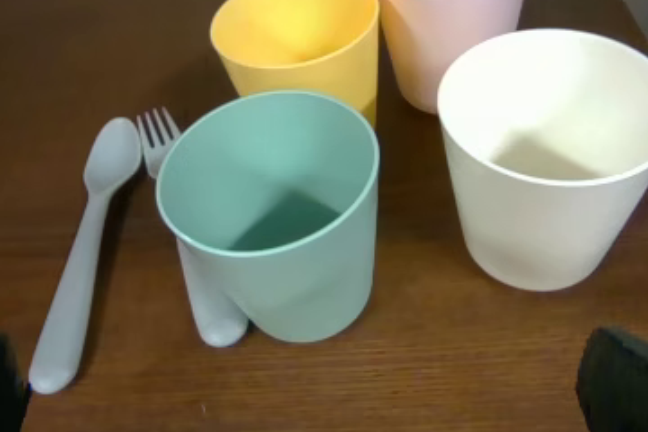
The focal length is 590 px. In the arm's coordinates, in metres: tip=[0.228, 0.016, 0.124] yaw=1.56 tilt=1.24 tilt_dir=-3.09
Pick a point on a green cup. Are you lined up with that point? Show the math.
Green cup: at (267, 179)
Where the gripper would land if lowered straight down: below the image
Offset right in the image ≈ -0.034 m
Offset up in the image ≈ 0.126 m
Image right, in the arm's axes = (cos(yaw), sin(yaw)) = (cos(1.56), sin(1.56)) = (0.011, 1.000)
Image up, in the arm's axes = (-sin(yaw), cos(yaw)) = (-1.000, 0.011)
Move = offset right × image right + offset up × image up = -0.034 × (0.011, 1.000) + 0.126 × (-1.000, 0.011) = (-0.126, -0.033) m
New position = tip + move = (0.228, 0.016) + (-0.126, -0.033) = (0.102, -0.017) m
Length of the move = √((-0.126)² + (-0.033)²) = 0.130 m
Lined up (within 0.02 m)? 0.130 ≥ 0.02, so no
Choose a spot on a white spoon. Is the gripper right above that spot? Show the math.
White spoon: at (116, 153)
Where the gripper would land if lowered straight down: below the image
Offset right in the image ≈ -0.134 m
Offset up in the image ≈ 0.191 m
Image right, in the arm's axes = (cos(yaw), sin(yaw)) = (cos(1.56), sin(1.56)) = (0.011, 1.000)
Image up, in the arm's axes = (-sin(yaw), cos(yaw)) = (-1.000, 0.011)
Move = offset right × image right + offset up × image up = -0.134 × (0.011, 1.000) + 0.191 × (-1.000, 0.011) = (-0.192, -0.132) m
New position = tip + move = (0.228, 0.016) + (-0.192, -0.132) = (0.036, -0.116) m
Length of the move = √((-0.192)² + (-0.132)²) = 0.233 m
Lined up (within 0.02 m)? 0.233 ≥ 0.02, so no
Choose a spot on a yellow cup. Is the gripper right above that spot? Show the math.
Yellow cup: at (296, 24)
Where the gripper would land if lowered straight down: below the image
Offset right in the image ≈ -0.019 m
Offset up in the image ≈ 0.214 m
Image right, in the arm's axes = (cos(yaw), sin(yaw)) = (cos(1.56), sin(1.56)) = (0.011, 1.000)
Image up, in the arm's axes = (-sin(yaw), cos(yaw)) = (-1.000, 0.011)
Move = offset right × image right + offset up × image up = -0.019 × (0.011, 1.000) + 0.214 × (-1.000, 0.011) = (-0.214, -0.017) m
New position = tip + move = (0.228, 0.016) + (-0.214, -0.017) = (0.014, -0.001) m
Length of the move = √((-0.214)² + (-0.017)²) = 0.215 m
Lined up (within 0.02 m)? 0.215 ≥ 0.02, so no
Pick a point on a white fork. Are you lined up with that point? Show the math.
White fork: at (220, 317)
Where the gripper would land if lowered straight down: below the image
Offset right in the image ≈ -0.062 m
Offset up in the image ≈ 0.084 m
Image right, in the arm's axes = (cos(yaw), sin(yaw)) = (cos(1.56), sin(1.56)) = (0.011, 1.000)
Image up, in the arm's axes = (-sin(yaw), cos(yaw)) = (-1.000, 0.011)
Move = offset right × image right + offset up × image up = -0.062 × (0.011, 1.000) + 0.084 × (-1.000, 0.011) = (-0.085, -0.061) m
New position = tip + move = (0.228, 0.016) + (-0.085, -0.061) = (0.143, -0.045) m
Length of the move = √((-0.085)² + (-0.061)²) = 0.105 m
Lined up (within 0.02 m)? 0.105 ≥ 0.02, so no
